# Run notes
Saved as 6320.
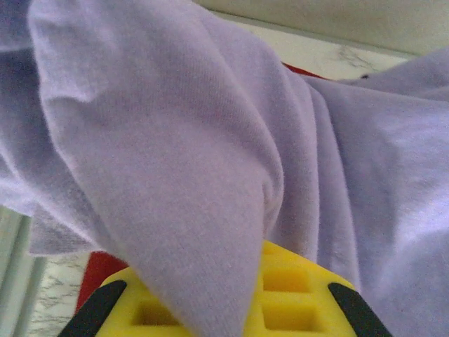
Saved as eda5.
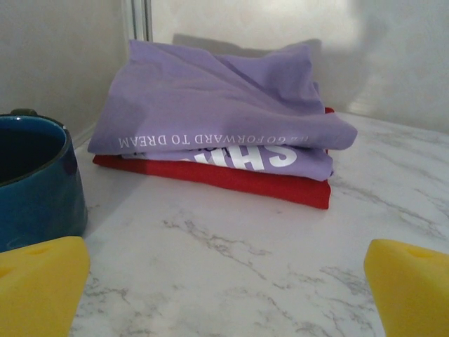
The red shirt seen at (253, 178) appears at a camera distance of 277 mm.
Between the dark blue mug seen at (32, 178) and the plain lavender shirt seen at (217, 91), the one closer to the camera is the dark blue mug.
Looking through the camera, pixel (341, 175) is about 328 mm away.
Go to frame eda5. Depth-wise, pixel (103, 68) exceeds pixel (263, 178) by 157 mm.
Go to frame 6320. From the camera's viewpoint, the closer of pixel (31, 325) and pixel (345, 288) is pixel (345, 288).
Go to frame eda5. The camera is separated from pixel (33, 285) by 71 mm.
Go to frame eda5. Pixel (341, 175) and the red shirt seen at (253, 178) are 123 mm apart.
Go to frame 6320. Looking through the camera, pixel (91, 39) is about 66 mm away.
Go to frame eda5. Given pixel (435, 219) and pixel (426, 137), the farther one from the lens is pixel (426, 137).
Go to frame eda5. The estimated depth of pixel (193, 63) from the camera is 369 mm.
